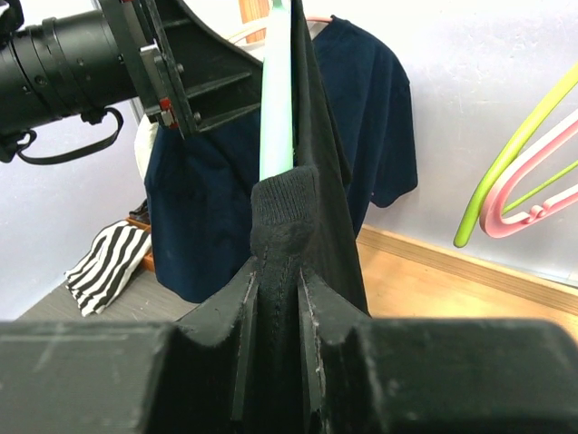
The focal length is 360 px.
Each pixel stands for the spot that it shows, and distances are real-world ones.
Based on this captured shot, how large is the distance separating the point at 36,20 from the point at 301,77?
32.94 inches

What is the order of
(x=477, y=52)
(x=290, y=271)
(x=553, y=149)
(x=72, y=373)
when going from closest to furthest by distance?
(x=72, y=373), (x=290, y=271), (x=553, y=149), (x=477, y=52)

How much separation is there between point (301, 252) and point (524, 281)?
0.678 meters

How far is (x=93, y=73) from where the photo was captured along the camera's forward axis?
0.217 m

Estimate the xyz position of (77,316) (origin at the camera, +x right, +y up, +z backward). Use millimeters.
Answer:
(-446, -210, -737)

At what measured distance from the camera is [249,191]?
1.663 feet

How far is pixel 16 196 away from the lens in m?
0.752

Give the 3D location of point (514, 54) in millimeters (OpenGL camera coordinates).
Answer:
(340, 243, -538)

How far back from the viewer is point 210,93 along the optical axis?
0.751 feet

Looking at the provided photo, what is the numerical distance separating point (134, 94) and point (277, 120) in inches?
5.99

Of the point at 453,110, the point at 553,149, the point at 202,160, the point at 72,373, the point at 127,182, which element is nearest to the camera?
the point at 72,373

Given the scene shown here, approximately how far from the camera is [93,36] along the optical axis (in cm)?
21.0

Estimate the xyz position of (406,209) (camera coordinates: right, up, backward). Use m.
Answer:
(0.258, 0.017, -0.789)

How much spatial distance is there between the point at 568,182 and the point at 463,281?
246mm

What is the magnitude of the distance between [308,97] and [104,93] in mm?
149

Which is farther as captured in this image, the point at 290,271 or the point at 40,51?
the point at 40,51

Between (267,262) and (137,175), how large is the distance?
1.018m

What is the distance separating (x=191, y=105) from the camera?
0.226 metres

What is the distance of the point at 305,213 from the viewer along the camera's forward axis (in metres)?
0.118

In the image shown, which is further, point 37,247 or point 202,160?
point 37,247

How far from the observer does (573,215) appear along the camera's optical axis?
0.632 meters

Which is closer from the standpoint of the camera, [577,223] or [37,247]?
[577,223]

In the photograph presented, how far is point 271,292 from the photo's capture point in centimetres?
10.9
